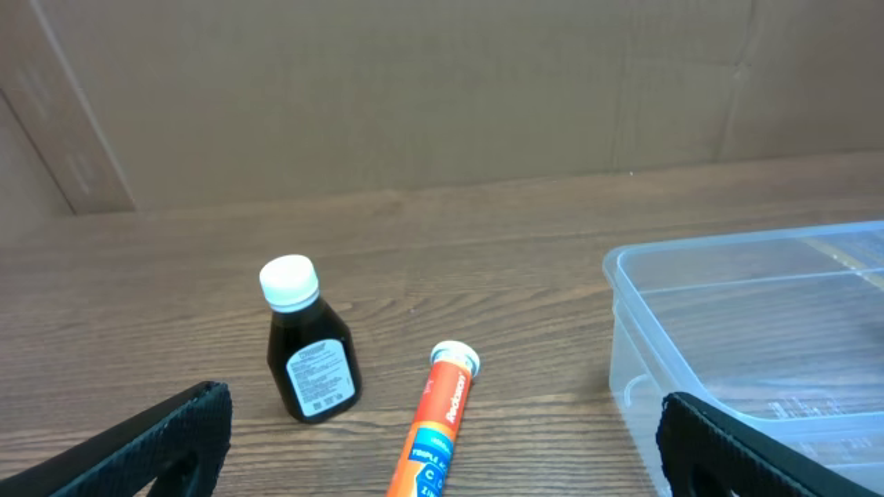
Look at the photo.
Which is farther from the tips of the gripper's fingers, the orange tube or the dark bottle?
A. the orange tube
B. the dark bottle

B. the dark bottle

In the image, is the orange tube down or up with respect to the white cap at [290, 282]?
A. down
B. up

A. down

Is the gripper located left or right of the white cap at [290, 282] in the camera view?
A. right
B. left

A. right

